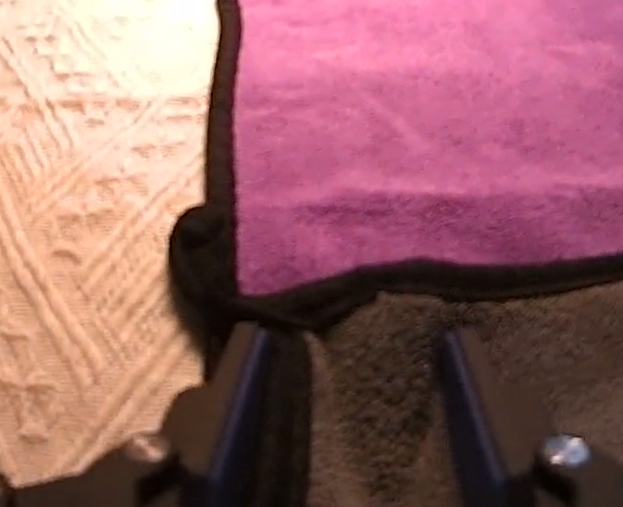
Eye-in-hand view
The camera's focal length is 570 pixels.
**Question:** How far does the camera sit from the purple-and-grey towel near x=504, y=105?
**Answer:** Approximately 19.1 cm.

